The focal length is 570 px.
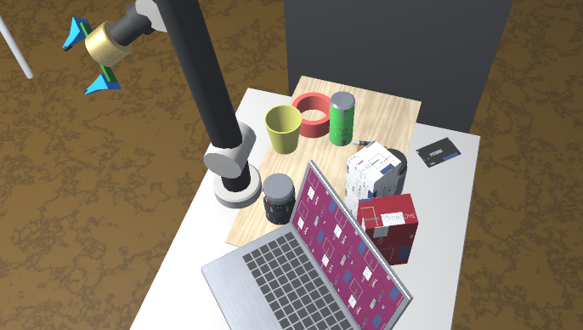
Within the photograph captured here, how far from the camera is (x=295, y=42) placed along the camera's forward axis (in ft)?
5.57

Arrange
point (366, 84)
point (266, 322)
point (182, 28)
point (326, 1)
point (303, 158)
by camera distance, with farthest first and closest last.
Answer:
point (366, 84) → point (326, 1) → point (303, 158) → point (266, 322) → point (182, 28)

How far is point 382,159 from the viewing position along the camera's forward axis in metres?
1.02

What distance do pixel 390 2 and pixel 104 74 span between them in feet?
2.60

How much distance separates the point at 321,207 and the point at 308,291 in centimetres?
16.9

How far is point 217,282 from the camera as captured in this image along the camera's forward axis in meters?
1.10

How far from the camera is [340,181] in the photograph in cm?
124.1

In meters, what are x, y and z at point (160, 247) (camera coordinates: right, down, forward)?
(-0.434, 0.271, 1.877)

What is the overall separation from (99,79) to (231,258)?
0.42m

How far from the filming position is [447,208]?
1.19m

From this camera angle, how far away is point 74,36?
1.05 meters

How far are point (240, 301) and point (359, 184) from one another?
0.32 meters

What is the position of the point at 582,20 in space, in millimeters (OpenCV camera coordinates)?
(1247, -617, 2437)

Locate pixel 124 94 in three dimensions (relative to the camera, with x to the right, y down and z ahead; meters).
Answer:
(-0.679, -0.285, 2.287)

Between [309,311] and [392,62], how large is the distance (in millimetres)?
855

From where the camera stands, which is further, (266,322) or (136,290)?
(136,290)

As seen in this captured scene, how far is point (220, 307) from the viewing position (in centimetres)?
107.2

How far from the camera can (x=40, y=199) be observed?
200.4 cm

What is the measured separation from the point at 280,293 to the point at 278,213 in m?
0.16

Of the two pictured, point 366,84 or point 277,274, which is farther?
point 366,84

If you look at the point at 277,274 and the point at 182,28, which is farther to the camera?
the point at 277,274

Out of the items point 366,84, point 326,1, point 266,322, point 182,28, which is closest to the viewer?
point 182,28

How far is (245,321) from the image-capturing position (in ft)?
3.46
